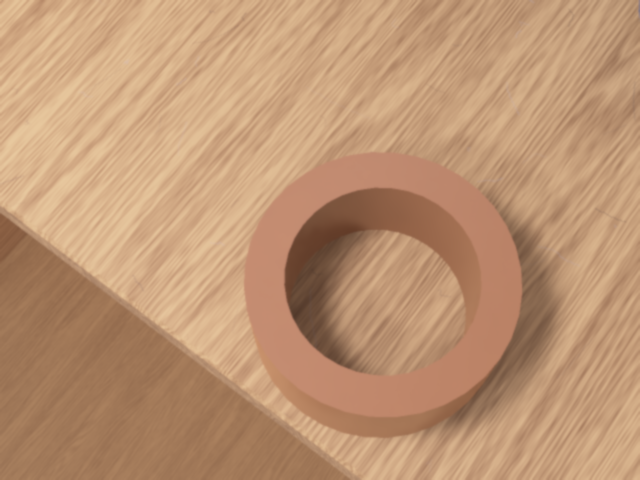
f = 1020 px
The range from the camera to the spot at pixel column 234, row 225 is forty-five centimetres.
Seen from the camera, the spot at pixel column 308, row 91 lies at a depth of forty-eight centimetres.
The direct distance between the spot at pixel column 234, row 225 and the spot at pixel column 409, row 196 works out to nine centimetres.
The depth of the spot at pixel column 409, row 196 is forty-one centimetres.
